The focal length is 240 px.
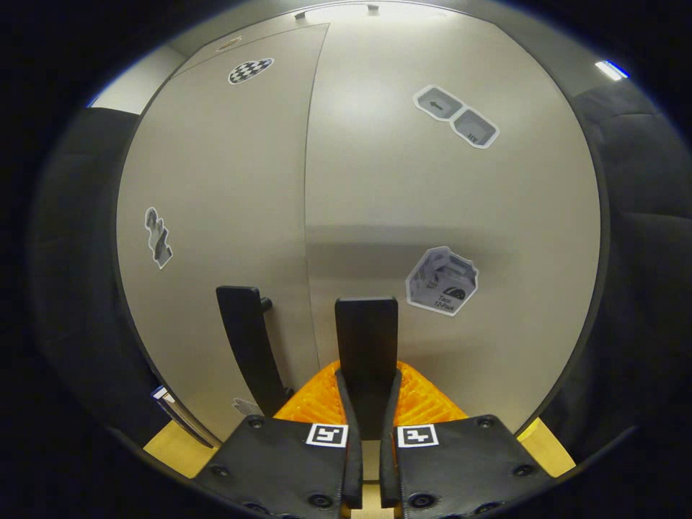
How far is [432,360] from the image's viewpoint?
0.133 metres

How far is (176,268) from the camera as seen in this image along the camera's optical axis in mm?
152

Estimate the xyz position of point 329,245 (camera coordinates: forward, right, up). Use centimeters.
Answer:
(12.9, -1.0, 0.9)

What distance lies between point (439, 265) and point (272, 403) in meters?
0.164

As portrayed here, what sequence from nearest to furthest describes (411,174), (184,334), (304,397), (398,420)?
(398,420)
(304,397)
(411,174)
(184,334)

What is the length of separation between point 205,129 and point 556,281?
11.72 inches

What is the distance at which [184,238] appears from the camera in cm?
14.7

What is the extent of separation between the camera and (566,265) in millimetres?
107

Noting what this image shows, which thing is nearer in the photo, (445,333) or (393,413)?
(393,413)

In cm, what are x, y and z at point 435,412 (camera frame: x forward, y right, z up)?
(7.0, 3.5, -7.2)

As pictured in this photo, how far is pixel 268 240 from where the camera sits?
134 mm

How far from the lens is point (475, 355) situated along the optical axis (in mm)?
129

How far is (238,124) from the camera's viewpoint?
0.423ft

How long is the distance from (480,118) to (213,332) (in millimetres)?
261

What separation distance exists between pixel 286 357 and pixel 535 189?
213 mm

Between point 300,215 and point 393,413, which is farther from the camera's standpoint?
point 300,215

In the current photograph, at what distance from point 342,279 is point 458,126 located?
0.425 feet

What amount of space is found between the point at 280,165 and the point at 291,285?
0.274 ft

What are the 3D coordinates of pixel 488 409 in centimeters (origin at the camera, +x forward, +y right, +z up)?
(13.4, 12.1, -15.1)

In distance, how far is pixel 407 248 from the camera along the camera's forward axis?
125mm

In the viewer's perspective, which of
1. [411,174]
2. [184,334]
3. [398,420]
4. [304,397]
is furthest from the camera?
[184,334]

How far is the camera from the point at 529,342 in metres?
0.122

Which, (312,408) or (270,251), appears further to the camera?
(270,251)
